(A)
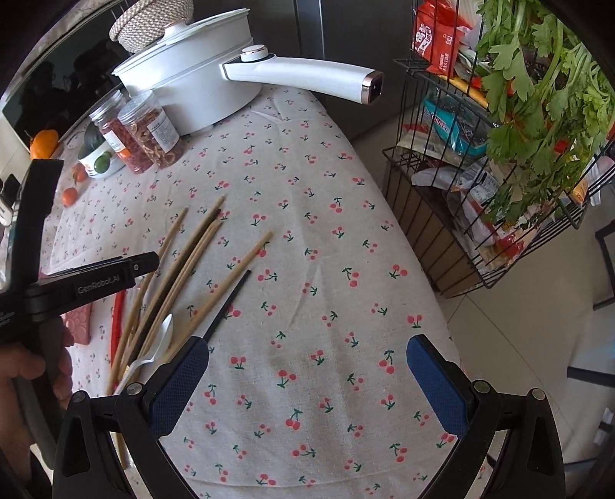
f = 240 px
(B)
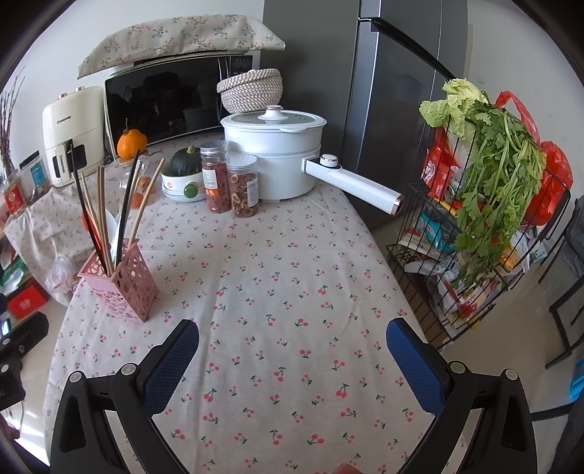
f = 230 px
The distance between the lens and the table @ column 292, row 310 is 30.5 centimeters.
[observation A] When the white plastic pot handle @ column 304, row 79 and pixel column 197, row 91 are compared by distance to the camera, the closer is the white plastic pot handle @ column 304, row 79.
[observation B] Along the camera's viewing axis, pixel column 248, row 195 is 41.6 centimeters out.
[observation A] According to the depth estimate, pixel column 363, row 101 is 18.3 centimeters from the camera.
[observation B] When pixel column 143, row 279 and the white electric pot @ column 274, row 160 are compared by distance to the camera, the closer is pixel column 143, row 279.
